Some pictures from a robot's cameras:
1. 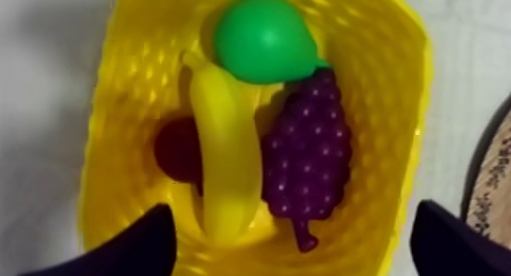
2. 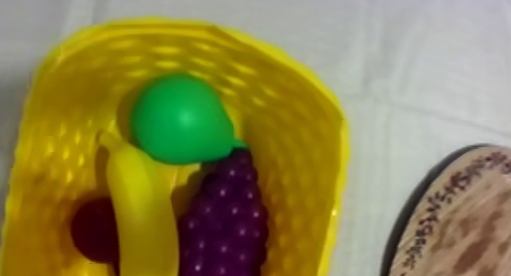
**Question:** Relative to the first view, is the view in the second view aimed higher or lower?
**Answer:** higher

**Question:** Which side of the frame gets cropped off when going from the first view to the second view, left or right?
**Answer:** left

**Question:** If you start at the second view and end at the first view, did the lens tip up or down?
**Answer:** down

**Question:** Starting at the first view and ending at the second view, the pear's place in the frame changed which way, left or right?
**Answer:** left

